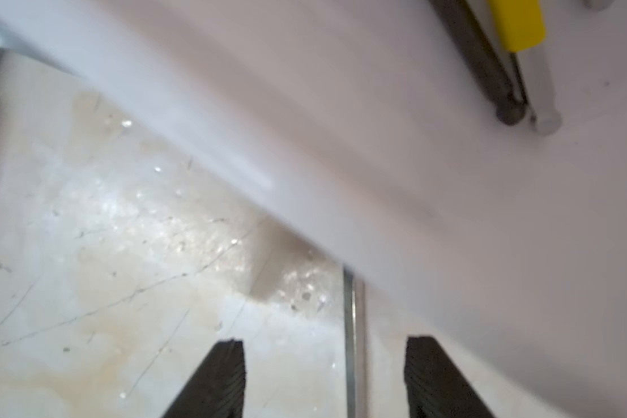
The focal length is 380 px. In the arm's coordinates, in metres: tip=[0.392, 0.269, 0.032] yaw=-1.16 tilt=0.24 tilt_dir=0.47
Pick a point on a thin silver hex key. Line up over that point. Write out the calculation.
Thin silver hex key: at (352, 378)
Spot straight below the gripper: (320, 321)
Error right in the image: about 0.010 m
Error up in the image: about -0.020 m
Image right, in the arm's axes = (cos(yaw), sin(yaw)) = (cos(-1.16), sin(-1.16)) = (0.399, -0.917)
Image up, in the arm's axes = (-sin(yaw), cos(yaw)) = (0.917, 0.399)
Move = error right * image right + error up * image up = 0.010 * (0.399, -0.917) + (-0.020) * (0.917, 0.399) = (-0.014, -0.017) m
Goal = tip + move = (0.392, 0.269) + (-0.014, -0.017) = (0.378, 0.252) m
Distance to move = sqrt((-0.014)^2 + (-0.017)^2) = 0.022 m
Lined up before moving (within 0.02 m)? 0.022 >= 0.02, so no
